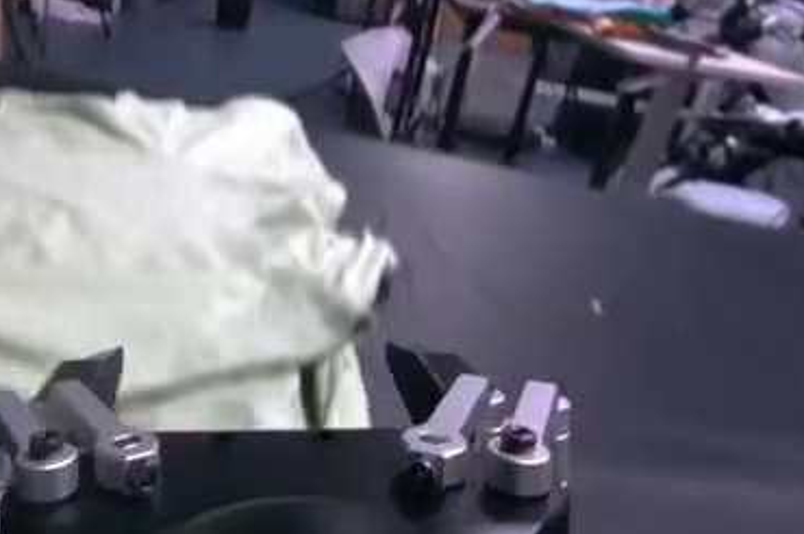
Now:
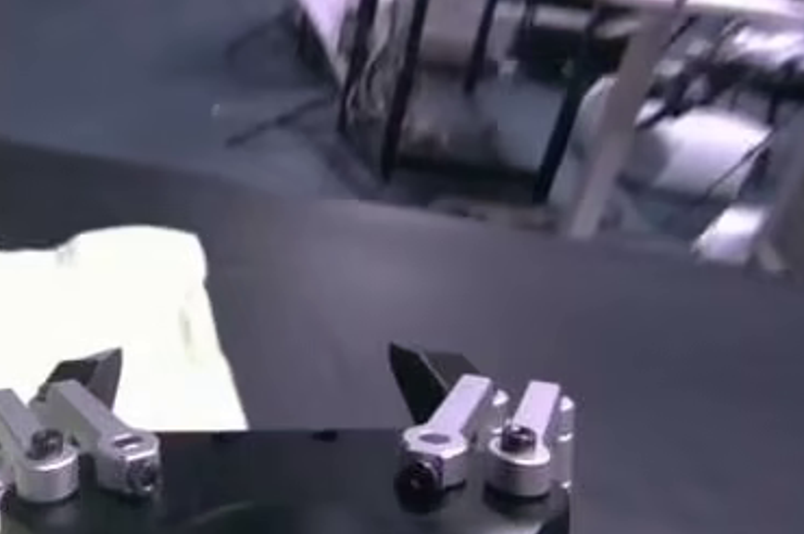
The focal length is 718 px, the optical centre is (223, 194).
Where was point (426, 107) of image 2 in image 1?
hidden
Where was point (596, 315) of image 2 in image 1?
[562, 210]
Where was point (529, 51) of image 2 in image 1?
[567, 126]
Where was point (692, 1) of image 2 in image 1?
[704, 63]
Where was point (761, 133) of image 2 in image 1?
[791, 209]
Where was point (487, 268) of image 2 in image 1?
[488, 181]
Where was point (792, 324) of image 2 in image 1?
[705, 229]
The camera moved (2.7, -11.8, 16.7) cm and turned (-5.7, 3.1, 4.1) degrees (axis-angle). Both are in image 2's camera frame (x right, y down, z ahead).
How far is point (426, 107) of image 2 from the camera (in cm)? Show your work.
In image 1: hidden, so can't triangulate
Depth by eye: about 288.8 cm
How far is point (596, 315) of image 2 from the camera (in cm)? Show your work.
In image 1: (562, 210)
Lens distortion: small
Without the rotation = (562, 210) rotated by (5.7, -3.1, -4.1) degrees = (515, 116)
Shift in y = 116 - 315 = -199 px
Pixels from centre = 116 - 194 = -78 px
Depth = (focal length * move down - pixels from centre * move ahead) / shift = (718 * (-11.8) - (-78) * 16.7) / (-199) = (-8472.4 - (-1302.6)) / (-199) = -7169.8 / (-199) = 36.0 cm
